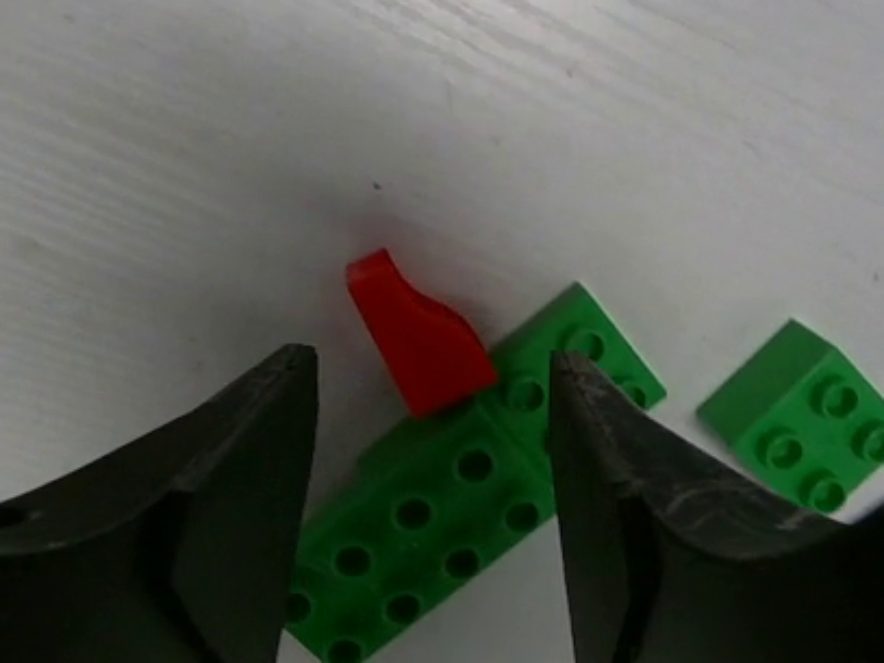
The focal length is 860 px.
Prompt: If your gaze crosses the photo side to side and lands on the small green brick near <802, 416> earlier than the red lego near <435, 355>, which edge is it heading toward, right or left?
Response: Left.

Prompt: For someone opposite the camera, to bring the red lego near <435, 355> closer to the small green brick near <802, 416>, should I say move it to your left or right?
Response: Left.

